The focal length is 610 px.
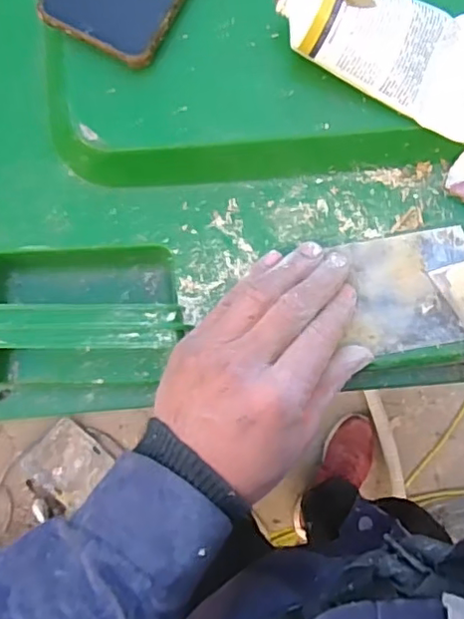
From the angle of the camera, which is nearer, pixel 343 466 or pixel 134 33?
pixel 134 33

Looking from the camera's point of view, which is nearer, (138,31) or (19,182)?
(138,31)

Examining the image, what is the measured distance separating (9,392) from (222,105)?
0.250m

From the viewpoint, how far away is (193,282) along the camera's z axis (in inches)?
15.54

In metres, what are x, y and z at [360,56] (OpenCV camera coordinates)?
(0.075, -0.148, 0.341)

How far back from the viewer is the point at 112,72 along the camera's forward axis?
37.3 cm

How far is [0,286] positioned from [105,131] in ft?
0.419

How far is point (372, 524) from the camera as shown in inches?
21.50

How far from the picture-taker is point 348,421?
1.385m

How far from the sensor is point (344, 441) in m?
1.379

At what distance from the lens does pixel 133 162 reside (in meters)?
0.383

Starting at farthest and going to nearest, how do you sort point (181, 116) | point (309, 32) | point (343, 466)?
point (343, 466)
point (181, 116)
point (309, 32)

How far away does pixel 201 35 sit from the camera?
37.3 cm

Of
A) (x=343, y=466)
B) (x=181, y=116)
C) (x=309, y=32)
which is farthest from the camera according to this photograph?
(x=343, y=466)

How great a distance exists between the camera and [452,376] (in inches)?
16.85

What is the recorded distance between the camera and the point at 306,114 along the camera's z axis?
0.371m

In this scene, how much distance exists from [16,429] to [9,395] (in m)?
1.074

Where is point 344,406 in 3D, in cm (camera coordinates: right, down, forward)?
(25.7, 22.0, 139.1)

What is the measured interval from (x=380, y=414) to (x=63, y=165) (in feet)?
3.680

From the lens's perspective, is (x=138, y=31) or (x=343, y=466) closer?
(x=138, y=31)

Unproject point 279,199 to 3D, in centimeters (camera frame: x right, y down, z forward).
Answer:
(3.1, -7.2, 39.5)

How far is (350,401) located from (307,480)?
0.664ft

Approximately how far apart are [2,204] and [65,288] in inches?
2.72
